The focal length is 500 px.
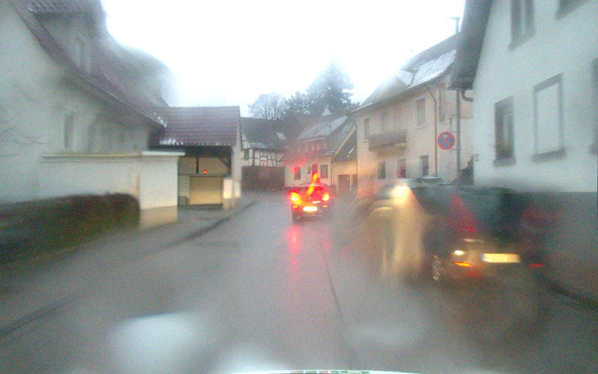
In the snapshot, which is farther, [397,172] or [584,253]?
[397,172]

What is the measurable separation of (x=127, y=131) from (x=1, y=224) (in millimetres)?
17797

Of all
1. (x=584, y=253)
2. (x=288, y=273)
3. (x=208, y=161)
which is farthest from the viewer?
(x=208, y=161)

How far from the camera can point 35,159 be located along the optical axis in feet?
51.5

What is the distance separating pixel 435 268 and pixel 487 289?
0.77 metres

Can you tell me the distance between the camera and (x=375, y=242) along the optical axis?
12845 mm

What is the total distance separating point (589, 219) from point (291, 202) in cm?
1197

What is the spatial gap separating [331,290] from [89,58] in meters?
15.7

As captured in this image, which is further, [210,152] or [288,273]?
[210,152]

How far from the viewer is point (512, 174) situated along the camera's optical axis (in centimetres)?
1289

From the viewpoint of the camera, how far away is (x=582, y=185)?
32.3 ft

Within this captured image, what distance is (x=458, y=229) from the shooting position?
7.40 meters

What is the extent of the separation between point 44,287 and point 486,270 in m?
6.45

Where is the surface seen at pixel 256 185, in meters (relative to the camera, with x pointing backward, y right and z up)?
(-61.65, -5.81, -0.19)

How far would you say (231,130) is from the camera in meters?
29.0

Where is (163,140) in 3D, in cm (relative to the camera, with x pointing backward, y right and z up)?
(-2822, -789, 232)

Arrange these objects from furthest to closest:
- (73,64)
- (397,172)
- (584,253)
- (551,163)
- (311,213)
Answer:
(397,172), (311,213), (73,64), (551,163), (584,253)

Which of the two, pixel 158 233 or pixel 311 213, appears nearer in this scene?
pixel 158 233

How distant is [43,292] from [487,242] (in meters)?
6.42

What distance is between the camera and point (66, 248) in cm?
1064

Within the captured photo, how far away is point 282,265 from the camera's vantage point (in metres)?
9.19

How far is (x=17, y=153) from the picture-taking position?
1564 centimetres

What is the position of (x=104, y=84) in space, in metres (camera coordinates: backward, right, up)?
(-20.43, -8.09, 3.85)
